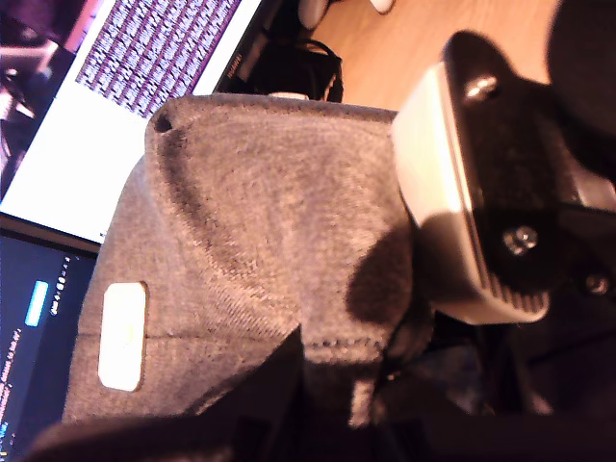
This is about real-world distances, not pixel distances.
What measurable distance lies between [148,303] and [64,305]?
426mm

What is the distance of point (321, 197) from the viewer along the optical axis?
112 millimetres

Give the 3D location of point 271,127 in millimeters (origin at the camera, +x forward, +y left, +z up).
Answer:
(131, 13, 33)

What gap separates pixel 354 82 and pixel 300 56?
0.112 m

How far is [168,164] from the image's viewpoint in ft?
0.449

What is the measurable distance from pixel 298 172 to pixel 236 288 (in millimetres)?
37

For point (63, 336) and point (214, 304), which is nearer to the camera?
point (214, 304)

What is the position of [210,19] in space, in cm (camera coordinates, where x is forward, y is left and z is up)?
(50.3, 12.0, 24.9)

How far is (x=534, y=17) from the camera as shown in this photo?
430 mm

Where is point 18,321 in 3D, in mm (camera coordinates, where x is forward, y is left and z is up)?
(461, 312, -90)

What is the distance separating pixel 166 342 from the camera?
0.136 metres

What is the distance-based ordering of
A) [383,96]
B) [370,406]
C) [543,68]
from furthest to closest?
[383,96] → [543,68] → [370,406]

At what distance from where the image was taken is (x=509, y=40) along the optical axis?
0.440 m

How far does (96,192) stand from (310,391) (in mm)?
492

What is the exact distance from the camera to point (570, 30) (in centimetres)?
10.1

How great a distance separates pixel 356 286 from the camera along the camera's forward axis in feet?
0.322

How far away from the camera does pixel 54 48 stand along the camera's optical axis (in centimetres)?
42.9

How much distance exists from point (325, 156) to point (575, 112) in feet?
0.193

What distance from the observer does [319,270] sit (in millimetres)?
101

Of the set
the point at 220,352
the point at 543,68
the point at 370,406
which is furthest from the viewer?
the point at 543,68

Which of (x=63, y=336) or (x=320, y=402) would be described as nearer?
(x=320, y=402)

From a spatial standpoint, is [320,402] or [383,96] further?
[383,96]

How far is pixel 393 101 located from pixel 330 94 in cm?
9.6
